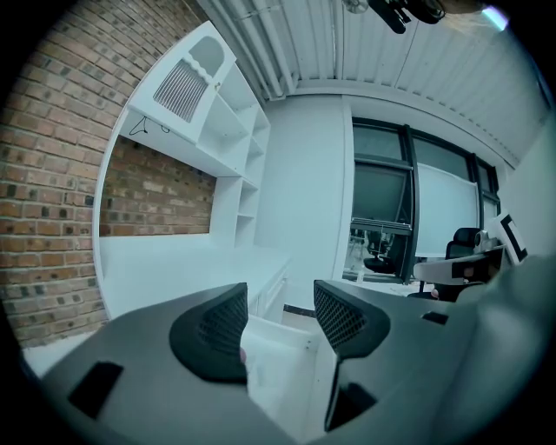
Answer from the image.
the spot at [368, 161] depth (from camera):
1.34 metres
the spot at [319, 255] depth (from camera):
1.21 metres
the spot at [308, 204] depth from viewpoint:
1.25 metres
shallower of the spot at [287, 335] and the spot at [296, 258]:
the spot at [287, 335]
